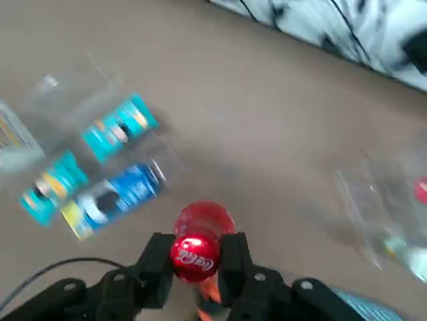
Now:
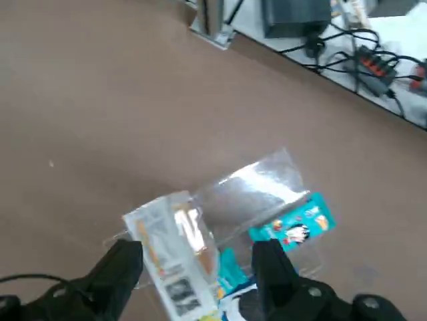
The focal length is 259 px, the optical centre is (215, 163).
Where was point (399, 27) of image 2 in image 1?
out of view
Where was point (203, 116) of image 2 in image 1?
[58, 43]
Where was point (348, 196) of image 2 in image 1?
[204, 102]
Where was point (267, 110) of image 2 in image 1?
[118, 27]
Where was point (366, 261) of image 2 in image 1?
[226, 159]
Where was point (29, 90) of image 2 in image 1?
out of view
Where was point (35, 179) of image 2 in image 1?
out of view
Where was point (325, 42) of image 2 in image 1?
out of view
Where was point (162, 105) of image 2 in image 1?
[16, 37]
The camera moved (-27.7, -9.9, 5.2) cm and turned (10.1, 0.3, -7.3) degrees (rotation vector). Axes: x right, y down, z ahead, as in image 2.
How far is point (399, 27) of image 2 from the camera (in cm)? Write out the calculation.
In image 1: out of view, so can't triangulate
Depth ≈ 52.9 cm
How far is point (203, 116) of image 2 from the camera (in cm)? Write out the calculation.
In image 1: (58, 43)
Lens distortion: small
Without the rotation = (58, 43) rotated by (-10.1, -0.3, 7.3) degrees = (80, 77)
Parallax in x = 80 - 203 = -123 px
Pixels from centre = 80 - 215 = -135 px
Depth = (focal length · move right - pixels from centre · move ahead) / parallax = (259 · (-27.7) - (-135) · 5.2) / (-123) = (-7174.3 - (-702)) / (-123) = -6472.3 / (-123) = 52.6 cm
